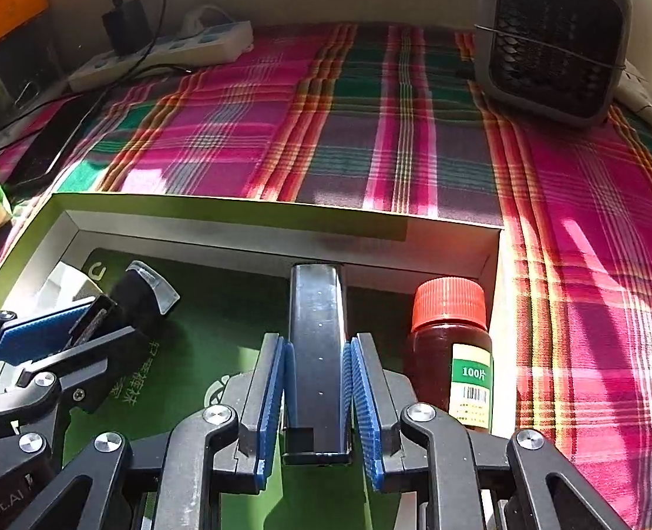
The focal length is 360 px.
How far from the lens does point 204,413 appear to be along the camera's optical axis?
3.07 inches

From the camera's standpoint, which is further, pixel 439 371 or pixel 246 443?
pixel 439 371

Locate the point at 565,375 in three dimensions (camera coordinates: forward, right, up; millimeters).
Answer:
(123, 101, -47)

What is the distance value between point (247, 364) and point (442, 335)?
0.076m

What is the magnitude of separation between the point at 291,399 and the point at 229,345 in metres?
0.046

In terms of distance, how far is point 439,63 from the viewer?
286mm

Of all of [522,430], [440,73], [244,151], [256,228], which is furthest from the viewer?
[440,73]

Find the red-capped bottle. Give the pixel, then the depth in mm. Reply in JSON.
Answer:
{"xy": [449, 348], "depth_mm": 105}

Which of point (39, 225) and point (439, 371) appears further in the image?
point (39, 225)

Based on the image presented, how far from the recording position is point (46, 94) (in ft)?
1.308

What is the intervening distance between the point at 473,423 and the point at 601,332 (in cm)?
9.6

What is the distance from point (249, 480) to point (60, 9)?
2.214ft

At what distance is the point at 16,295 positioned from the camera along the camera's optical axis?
0.489 feet

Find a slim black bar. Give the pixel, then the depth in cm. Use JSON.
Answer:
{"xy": [316, 330], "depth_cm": 12.4}

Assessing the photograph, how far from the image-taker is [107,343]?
4.39 inches

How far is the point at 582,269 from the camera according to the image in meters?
0.150

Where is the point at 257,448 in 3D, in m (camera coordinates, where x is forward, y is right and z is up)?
(0.073, -0.015, -0.041)

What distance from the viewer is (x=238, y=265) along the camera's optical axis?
16.5 centimetres

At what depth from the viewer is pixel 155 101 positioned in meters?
0.286
